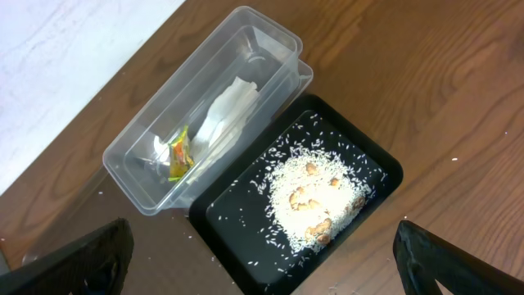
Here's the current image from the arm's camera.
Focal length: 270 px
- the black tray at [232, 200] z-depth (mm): 428
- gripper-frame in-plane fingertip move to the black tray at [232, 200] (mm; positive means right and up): (-46, -186)
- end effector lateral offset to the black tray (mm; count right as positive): -46
